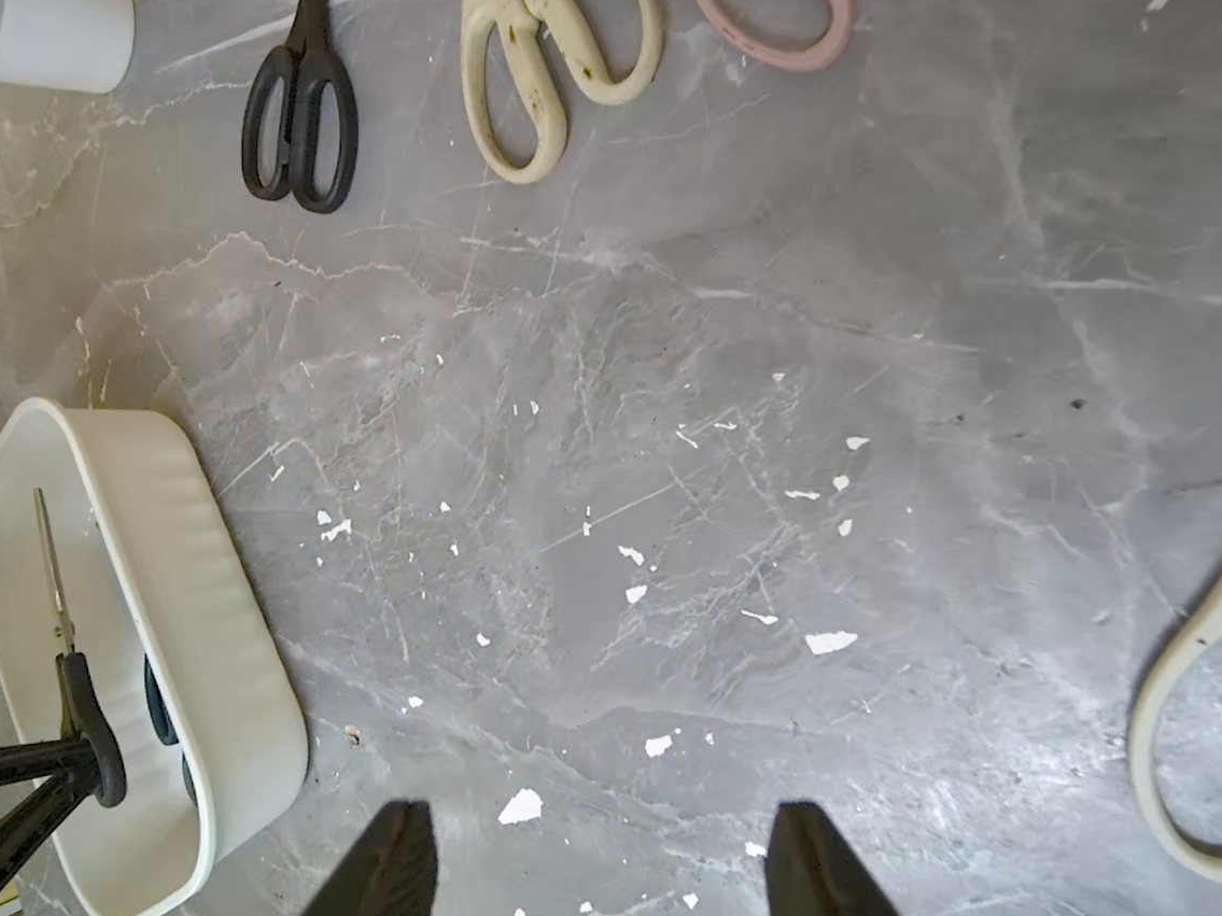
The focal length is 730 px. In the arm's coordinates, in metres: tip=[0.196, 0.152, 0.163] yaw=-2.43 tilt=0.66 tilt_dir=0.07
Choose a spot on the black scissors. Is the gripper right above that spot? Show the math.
Black scissors: at (302, 62)
Spot straight below the gripper: (852, 557)
Error right in the picture: about -0.245 m
Error up in the picture: about 0.184 m
Picture right, in the arm's axes = (cos(yaw), sin(yaw)) = (cos(-2.43), sin(-2.43)) = (-0.757, -0.653)
Picture up, in the arm's axes = (-sin(yaw), cos(yaw)) = (0.653, -0.757)
Move = error right * picture right + error up * picture up = -0.245 * (-0.757, -0.653) + 0.184 * (0.653, -0.757) = (0.306, 0.021) m
New position = tip + move = (0.196, 0.152) + (0.306, 0.021) = (0.502, 0.173) m
Length of the move = sqrt(0.306^2 + 0.021^2) = 0.307 m
Lined up (within 0.02 m)? 0.307 >= 0.02, so no
